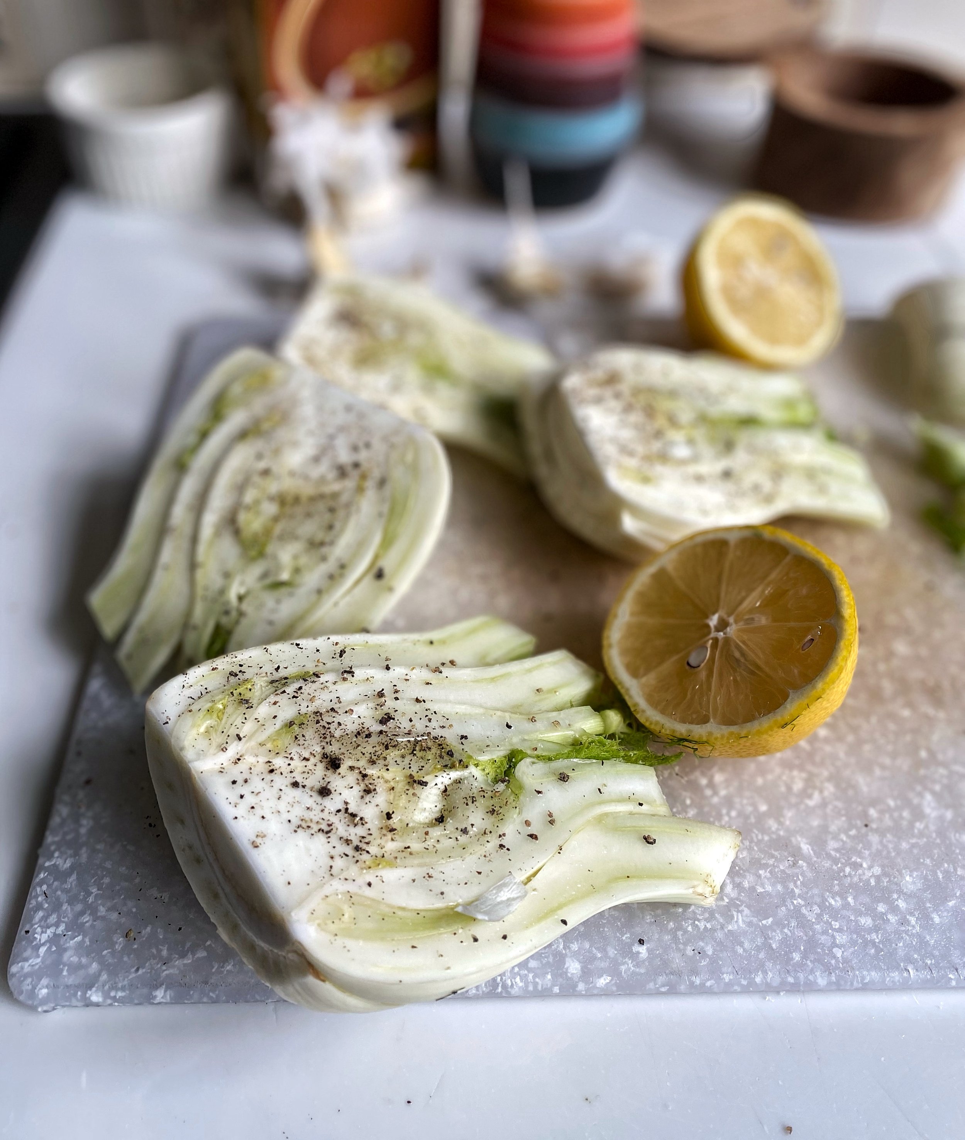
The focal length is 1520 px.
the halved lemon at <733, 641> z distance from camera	388 millimetres.
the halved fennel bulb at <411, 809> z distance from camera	363 millimetres.
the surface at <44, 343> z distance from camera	510 millimetres.
